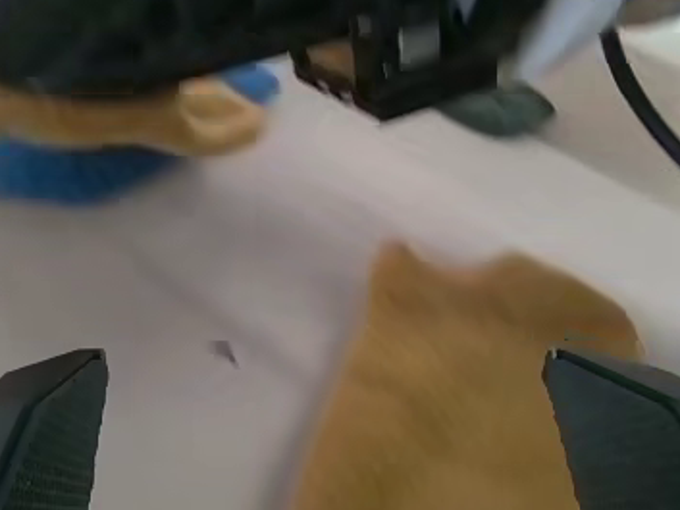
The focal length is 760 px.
Q: What's the distance to pixel (x=449, y=443) from the camera position in m?
A: 0.191m from the camera.
Q: Tell me how far into the scene pixel (x=205, y=60) sits, measured from the camera. Answer in m.
A: 0.124m or so.
Q: How much distance separates the camera from pixel (x=549, y=316) in m?
A: About 0.250m from the camera.
Q: At what distance from the camera does pixel (x=418, y=422) appear in m?
A: Its depth is about 0.194m.
Q: Which is nearest the camera out of pixel (x=528, y=151) and pixel (x=422, y=51)?
A: Pixel (x=422, y=51) is nearer the lens.
Q: Checking: how far is pixel (x=390, y=41) from pixel (x=205, y=60) in m?
A: Roughly 0.032m in a straight line.
Q: what depth is pixel (x=390, y=41) at
Answer in m.
A: 0.134m, roughly.
Q: Measure the straight-line distance from pixel (x=528, y=151) to pixel (x=449, y=443). Answer in m.
A: Just about 0.231m.
